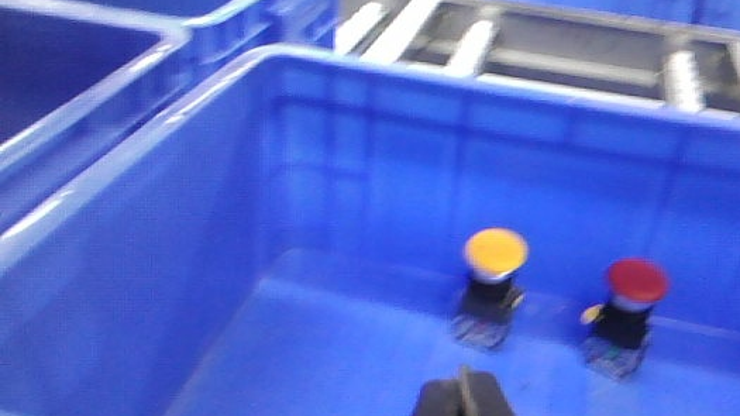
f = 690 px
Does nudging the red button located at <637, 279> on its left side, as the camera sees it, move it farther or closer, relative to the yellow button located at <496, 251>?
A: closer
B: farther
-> B
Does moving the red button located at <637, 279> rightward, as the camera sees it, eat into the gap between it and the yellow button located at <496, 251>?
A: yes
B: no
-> B
